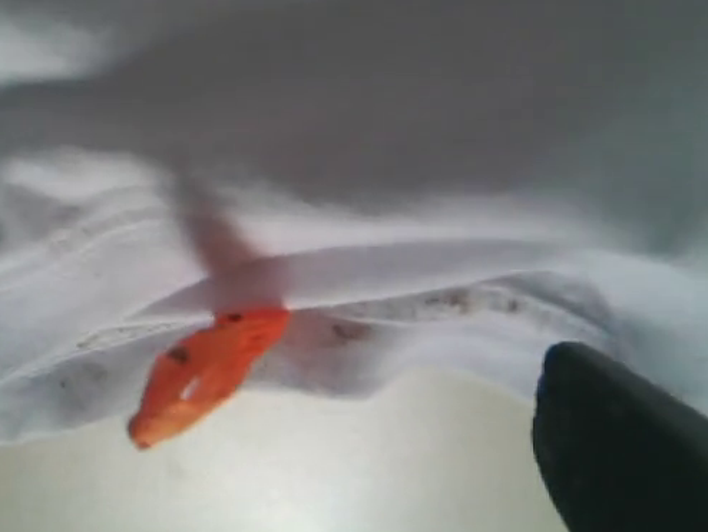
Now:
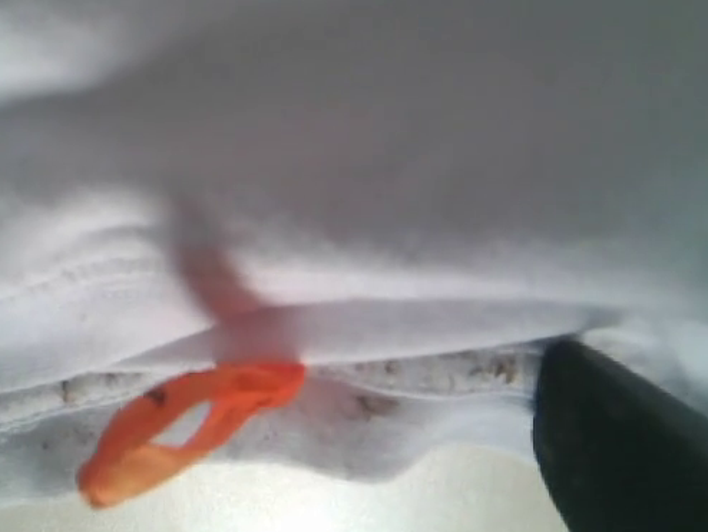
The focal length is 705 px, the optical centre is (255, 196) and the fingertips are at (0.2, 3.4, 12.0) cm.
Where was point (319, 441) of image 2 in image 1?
[304, 367]
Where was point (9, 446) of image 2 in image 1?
[30, 387]
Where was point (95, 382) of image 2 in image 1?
[109, 332]
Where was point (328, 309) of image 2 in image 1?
[309, 258]
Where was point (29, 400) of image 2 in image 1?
[48, 350]
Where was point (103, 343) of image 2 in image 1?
[115, 297]
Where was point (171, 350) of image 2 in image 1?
[175, 300]
